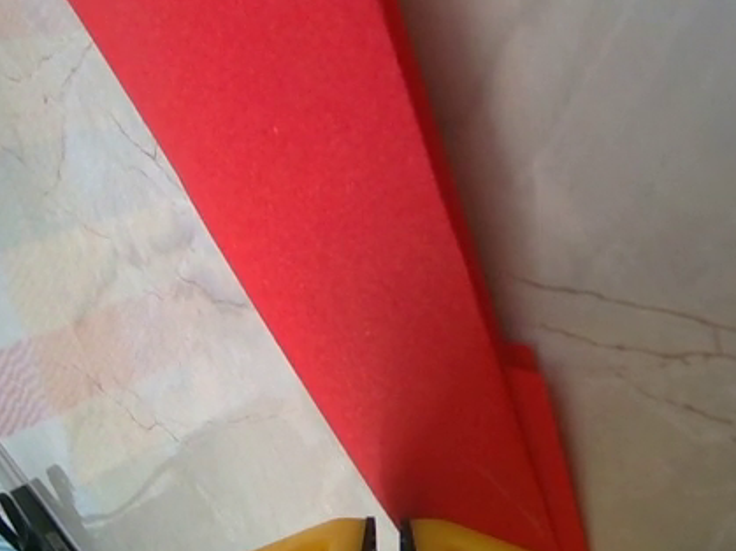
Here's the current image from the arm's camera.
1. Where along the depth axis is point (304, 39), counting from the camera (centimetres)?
About 7.2 cm
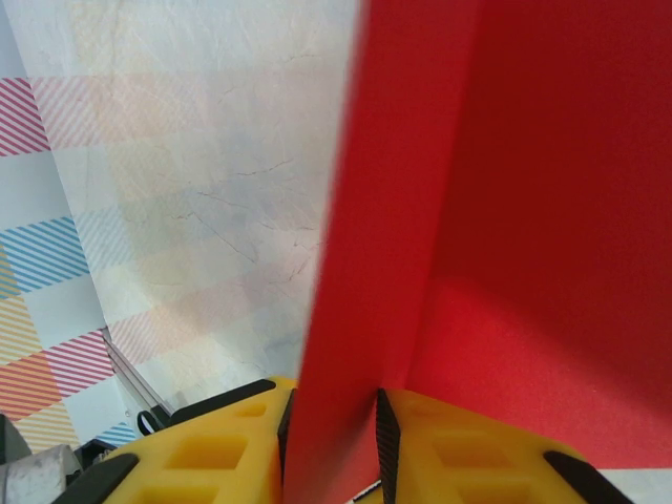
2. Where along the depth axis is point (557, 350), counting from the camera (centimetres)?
About 9.4 cm
